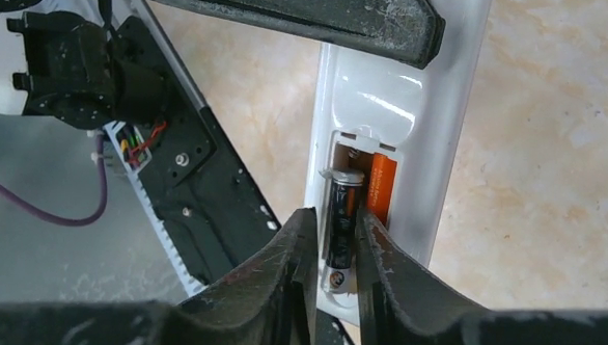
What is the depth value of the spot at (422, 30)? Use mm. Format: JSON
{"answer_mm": 108}
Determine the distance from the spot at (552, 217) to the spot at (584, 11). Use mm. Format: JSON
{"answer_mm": 151}
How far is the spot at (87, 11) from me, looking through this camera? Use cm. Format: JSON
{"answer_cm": 56}
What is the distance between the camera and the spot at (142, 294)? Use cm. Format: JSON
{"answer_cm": 51}
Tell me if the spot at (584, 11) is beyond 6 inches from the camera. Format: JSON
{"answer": true}
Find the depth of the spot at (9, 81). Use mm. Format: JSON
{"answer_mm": 356}
